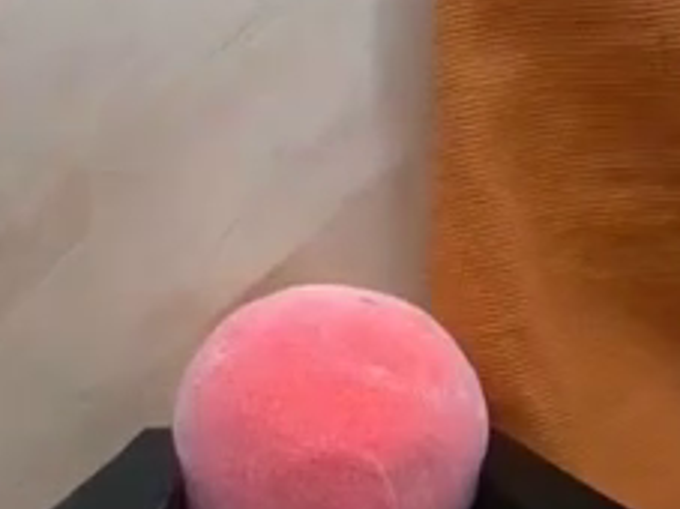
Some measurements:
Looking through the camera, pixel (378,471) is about 8.8 cm away.
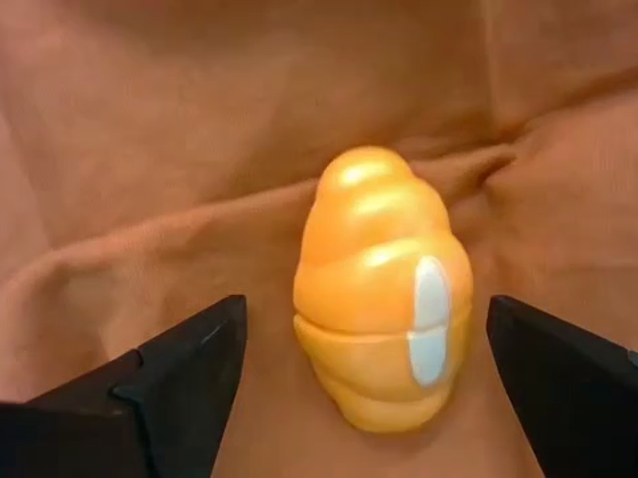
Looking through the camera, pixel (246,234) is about 11.4 cm away.
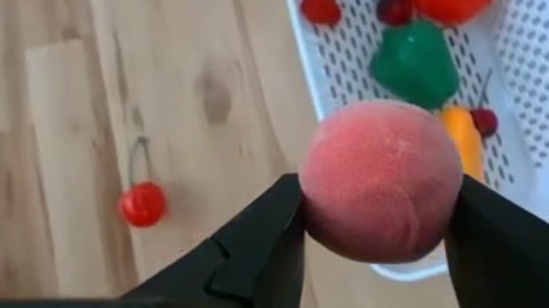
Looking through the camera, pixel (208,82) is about 33.0 cm away.
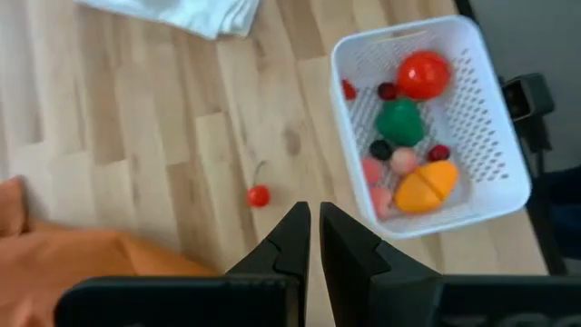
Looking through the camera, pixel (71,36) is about 36.8 cm away.
